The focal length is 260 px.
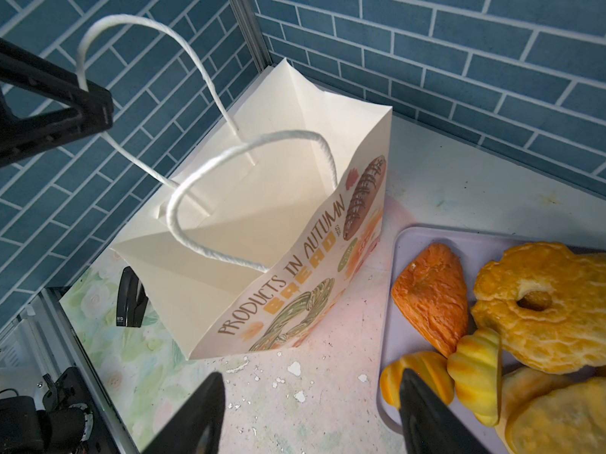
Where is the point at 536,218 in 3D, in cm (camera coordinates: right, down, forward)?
(35.0, -1.2, 37.8)

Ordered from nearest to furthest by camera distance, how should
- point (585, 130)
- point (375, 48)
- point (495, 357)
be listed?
point (495, 357) < point (585, 130) < point (375, 48)

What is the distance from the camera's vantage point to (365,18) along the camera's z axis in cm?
43.7

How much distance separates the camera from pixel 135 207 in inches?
25.68

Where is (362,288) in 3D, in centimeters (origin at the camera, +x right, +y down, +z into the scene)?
(9.5, 9.3, 40.3)

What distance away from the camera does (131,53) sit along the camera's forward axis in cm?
50.8

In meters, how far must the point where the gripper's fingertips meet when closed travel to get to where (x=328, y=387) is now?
0.317

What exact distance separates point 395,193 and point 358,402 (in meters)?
0.315

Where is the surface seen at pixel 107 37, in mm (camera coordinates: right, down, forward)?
(-345, -313, 472)

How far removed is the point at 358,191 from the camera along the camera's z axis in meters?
0.184

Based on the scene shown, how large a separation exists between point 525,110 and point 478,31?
0.415ft

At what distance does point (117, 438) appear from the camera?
1.347ft

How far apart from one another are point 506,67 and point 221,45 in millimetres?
577

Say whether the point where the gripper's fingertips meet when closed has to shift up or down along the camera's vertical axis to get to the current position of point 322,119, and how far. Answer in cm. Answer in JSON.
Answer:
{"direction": "up", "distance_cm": 13.5}

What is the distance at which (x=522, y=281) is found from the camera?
0.301 m

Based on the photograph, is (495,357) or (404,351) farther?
(404,351)

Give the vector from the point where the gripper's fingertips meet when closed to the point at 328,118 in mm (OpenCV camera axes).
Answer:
(20, -134, 114)

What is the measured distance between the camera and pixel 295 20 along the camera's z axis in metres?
0.547

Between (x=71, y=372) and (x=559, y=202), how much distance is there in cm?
86.4

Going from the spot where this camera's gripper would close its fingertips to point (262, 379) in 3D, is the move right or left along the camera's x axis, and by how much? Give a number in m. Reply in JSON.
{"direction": "left", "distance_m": 0.063}

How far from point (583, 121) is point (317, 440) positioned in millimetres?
531

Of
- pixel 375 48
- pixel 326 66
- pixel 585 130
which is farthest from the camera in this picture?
pixel 326 66

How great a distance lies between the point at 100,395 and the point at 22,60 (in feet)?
1.687

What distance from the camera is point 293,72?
21.7 cm

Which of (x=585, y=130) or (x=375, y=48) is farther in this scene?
(x=375, y=48)

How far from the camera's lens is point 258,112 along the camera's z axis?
224mm

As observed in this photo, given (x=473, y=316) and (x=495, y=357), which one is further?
(x=473, y=316)
